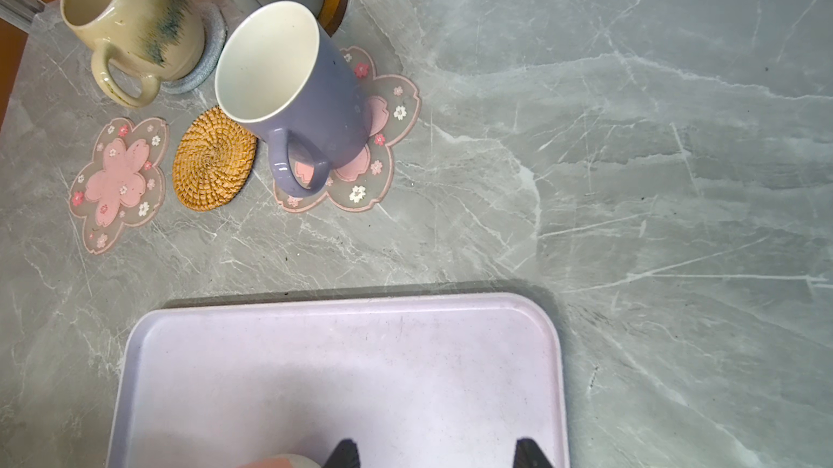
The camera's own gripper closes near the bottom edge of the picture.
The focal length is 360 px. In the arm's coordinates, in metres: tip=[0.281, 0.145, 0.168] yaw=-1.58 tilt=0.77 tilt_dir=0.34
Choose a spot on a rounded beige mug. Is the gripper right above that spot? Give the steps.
Rounded beige mug: pixel (125, 7)
Where the gripper would land: (513, 395)
Error right in the image ≈ -0.312 m
Error up in the image ≈ 0.298 m
Image right, in the arm's axes = (cos(yaw), sin(yaw)) = (cos(-1.58), sin(-1.58)) = (-0.009, -1.000)
Image up, in the arm's axes = (-sin(yaw), cos(yaw)) = (1.000, -0.009)
Move = error right * image right + error up * image up = -0.312 * (-0.009, -1.000) + 0.298 * (1.000, -0.009) = (0.301, 0.309) m
Target = tip + move = (0.281, 0.145) + (0.301, 0.309) = (0.582, 0.454) m
Distance to move = sqrt(0.301^2 + 0.309^2) = 0.431 m
Lined up (within 0.02 m)? 0.431 >= 0.02, so no
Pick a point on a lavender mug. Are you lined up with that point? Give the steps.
Lavender mug: pixel (291, 49)
Where the gripper would land: (513, 395)
Error right in the image ≈ -0.152 m
Error up in the image ≈ 0.237 m
Image right, in the arm's axes = (cos(yaw), sin(yaw)) = (cos(-1.58), sin(-1.58)) = (-0.009, -1.000)
Image up, in the arm's axes = (-sin(yaw), cos(yaw)) = (1.000, -0.009)
Move = error right * image right + error up * image up = -0.152 * (-0.009, -1.000) + 0.237 * (1.000, -0.009) = (0.238, 0.150) m
Target = tip + move = (0.281, 0.145) + (0.238, 0.150) = (0.519, 0.295) m
Distance to move = sqrt(0.238^2 + 0.150^2) = 0.281 m
Lined up (within 0.02 m)? 0.281 >= 0.02, so no
